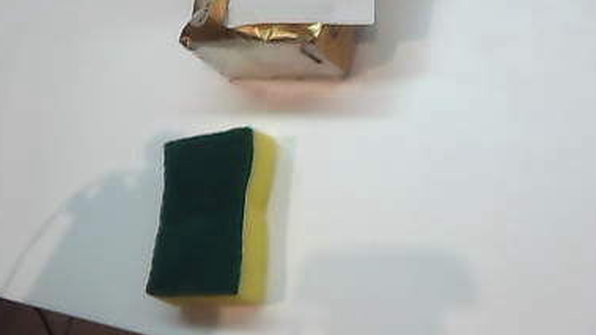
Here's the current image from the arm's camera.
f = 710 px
Compute the norm of the vector from the brown cardboard box at [268, 51] to the sponge at [208, 260]. Answer: From the brown cardboard box at [268, 51] to the sponge at [208, 260] it is 5.0 inches.
How far from the camera would you say the brown cardboard box at [268, 51] is? Answer: From the viewpoint of this photo, the brown cardboard box at [268, 51] is 16.5 inches away.
How long would the sponge be if I held it up to a ruler? Answer: The estimate for the length of the sponge is 4.1 inches.
